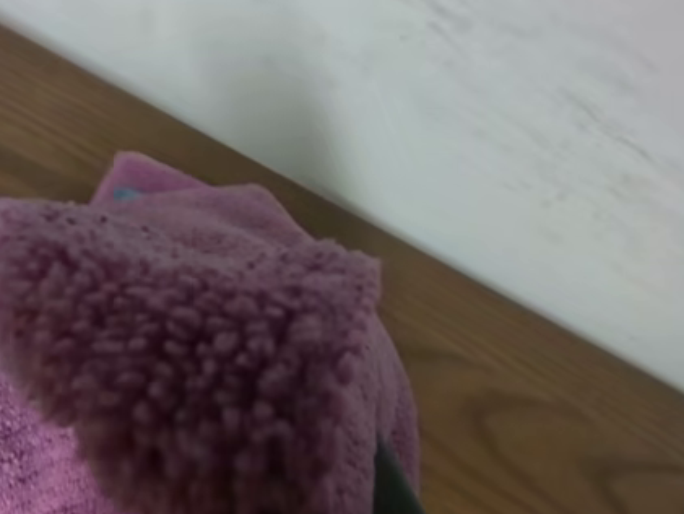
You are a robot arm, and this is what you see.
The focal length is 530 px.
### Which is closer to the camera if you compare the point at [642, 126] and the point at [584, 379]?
point at [642, 126]

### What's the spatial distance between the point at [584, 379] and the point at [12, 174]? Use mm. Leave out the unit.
436

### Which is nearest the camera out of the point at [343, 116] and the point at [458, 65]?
point at [458, 65]

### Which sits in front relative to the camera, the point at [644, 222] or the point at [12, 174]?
point at [12, 174]

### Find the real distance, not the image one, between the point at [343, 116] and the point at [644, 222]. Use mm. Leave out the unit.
214

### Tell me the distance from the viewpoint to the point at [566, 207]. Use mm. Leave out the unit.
367

